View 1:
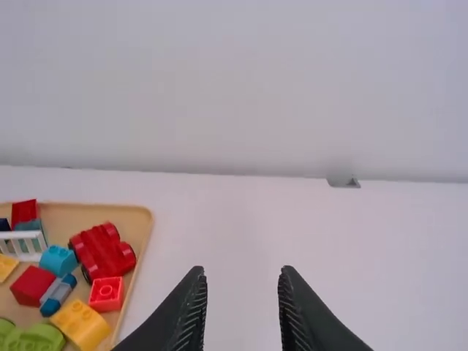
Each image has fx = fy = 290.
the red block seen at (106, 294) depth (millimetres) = 321
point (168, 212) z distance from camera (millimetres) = 479
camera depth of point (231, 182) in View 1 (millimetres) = 565
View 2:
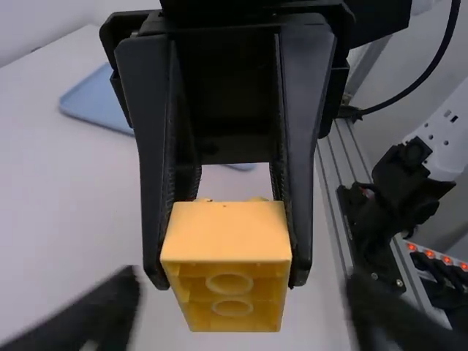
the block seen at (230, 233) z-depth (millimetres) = 71
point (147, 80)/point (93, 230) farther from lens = point (93, 230)
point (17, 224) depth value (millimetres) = 337
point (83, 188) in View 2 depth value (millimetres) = 403
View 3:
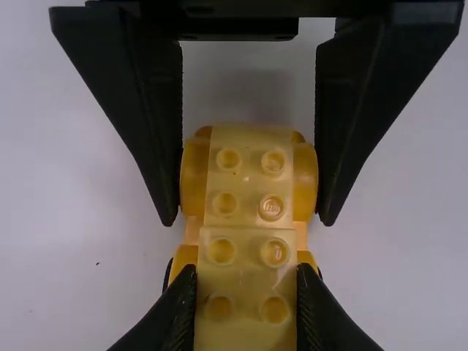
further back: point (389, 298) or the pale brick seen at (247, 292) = point (389, 298)
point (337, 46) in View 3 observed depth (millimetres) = 101
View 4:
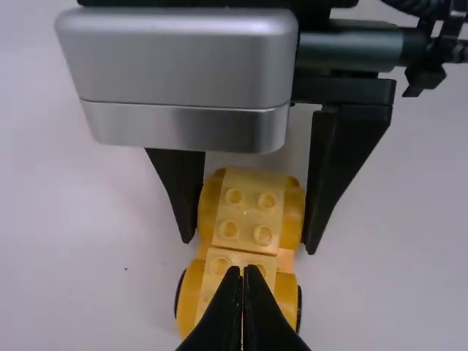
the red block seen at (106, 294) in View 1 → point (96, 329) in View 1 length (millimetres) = 37
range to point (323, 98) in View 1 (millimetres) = 531
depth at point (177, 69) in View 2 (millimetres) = 100
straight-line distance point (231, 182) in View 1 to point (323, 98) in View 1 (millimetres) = 233
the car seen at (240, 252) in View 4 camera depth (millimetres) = 133
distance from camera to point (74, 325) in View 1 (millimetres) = 291
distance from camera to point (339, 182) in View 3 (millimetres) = 101
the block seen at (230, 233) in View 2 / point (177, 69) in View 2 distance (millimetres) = 62
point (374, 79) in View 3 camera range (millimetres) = 78
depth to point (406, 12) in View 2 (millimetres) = 181
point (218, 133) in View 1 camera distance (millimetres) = 560
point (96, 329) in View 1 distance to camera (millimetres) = 295
